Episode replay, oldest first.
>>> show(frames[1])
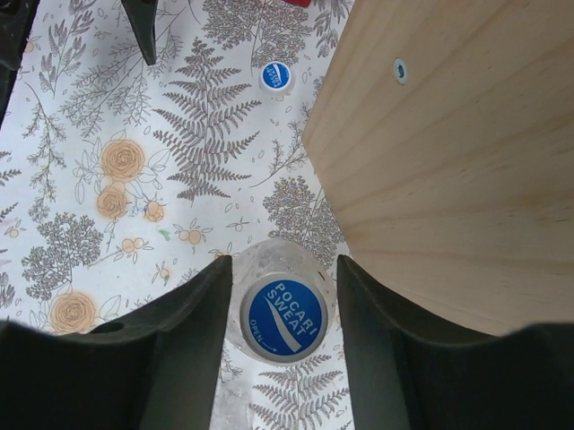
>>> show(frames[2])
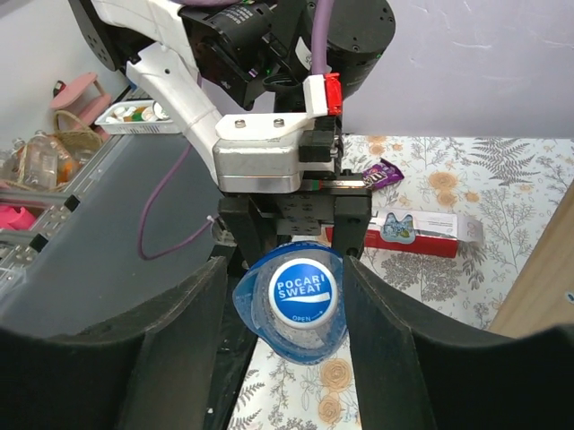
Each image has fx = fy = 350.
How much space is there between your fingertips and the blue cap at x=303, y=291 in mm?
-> 14 mm
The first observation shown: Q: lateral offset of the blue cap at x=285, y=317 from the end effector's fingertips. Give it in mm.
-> right by 1 mm
